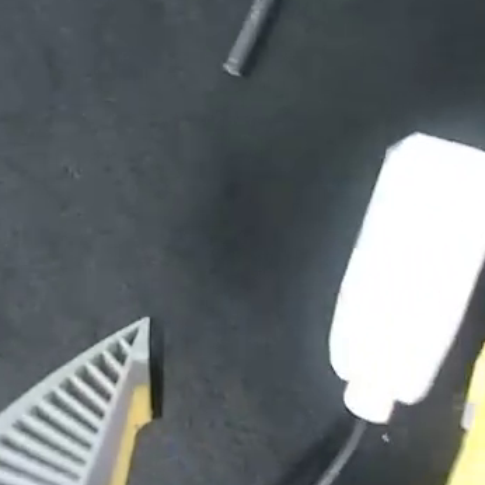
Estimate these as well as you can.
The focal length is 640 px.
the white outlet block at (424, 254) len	58 millimeters
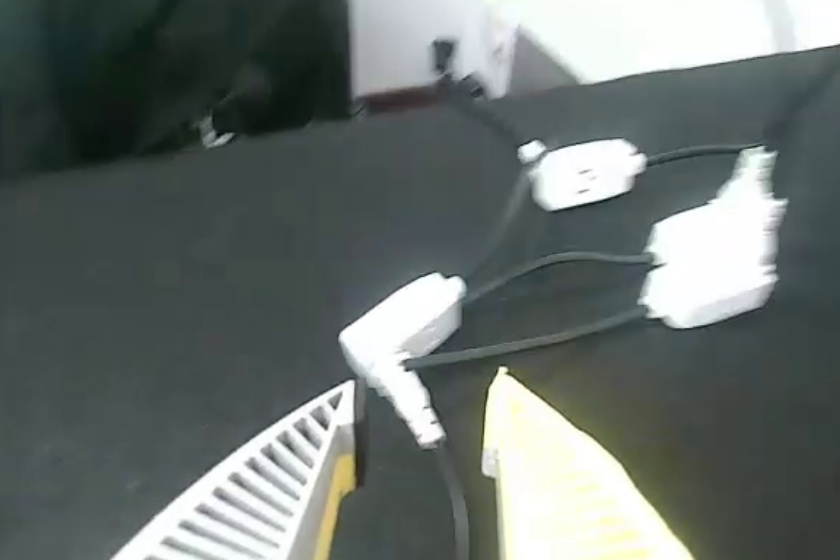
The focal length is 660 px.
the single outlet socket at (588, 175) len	66 millimeters
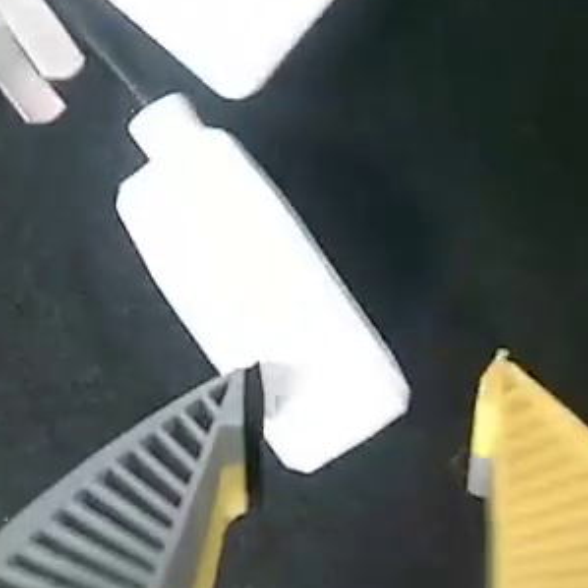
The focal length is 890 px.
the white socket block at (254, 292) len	56 millimeters
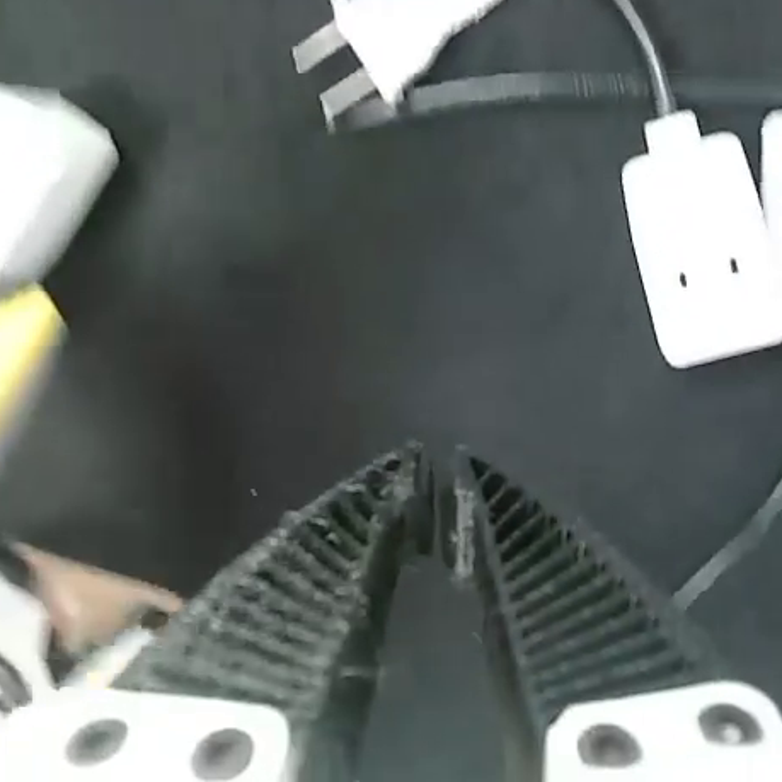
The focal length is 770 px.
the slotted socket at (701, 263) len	59 millimeters
